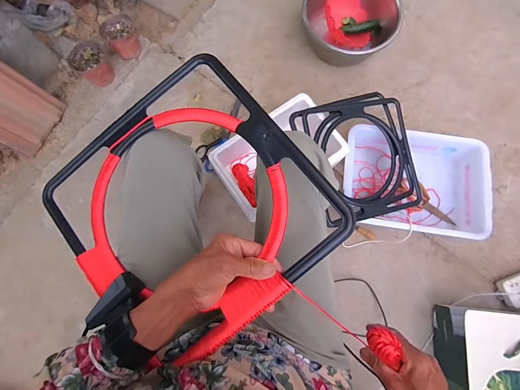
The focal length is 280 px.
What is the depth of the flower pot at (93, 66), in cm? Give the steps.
Edge pixels: (73, 47), (114, 78)
Real size ≈ 17.4 cm
Apparent size = √((114 - 73)² + (78 - 47)²) = 51 px
Distance from the camera = focal length × real size / apparent size = 280 × 17.4 / 51 = 95.5 cm
